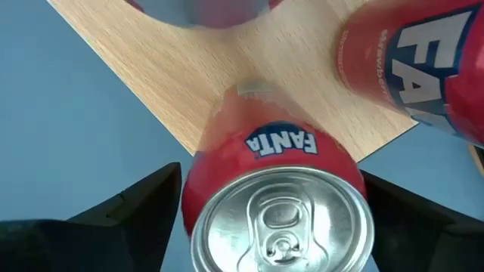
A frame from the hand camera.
> In a straight line, how far is the red Fanta can located at (280, 204) from the fingertips? No need to be exact.
38 mm
